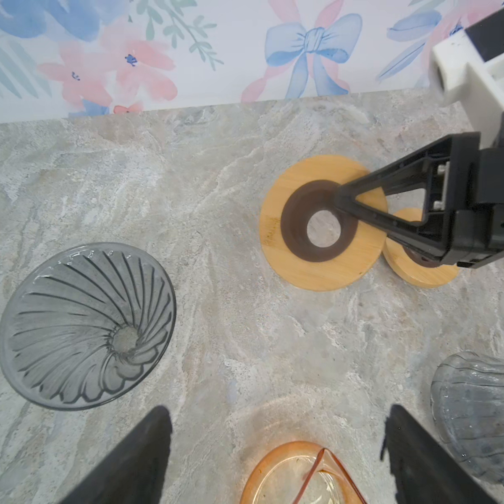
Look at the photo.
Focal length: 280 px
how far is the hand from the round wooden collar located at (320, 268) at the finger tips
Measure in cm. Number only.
13.0
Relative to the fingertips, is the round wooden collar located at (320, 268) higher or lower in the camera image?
higher
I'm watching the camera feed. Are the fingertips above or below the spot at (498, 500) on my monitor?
above
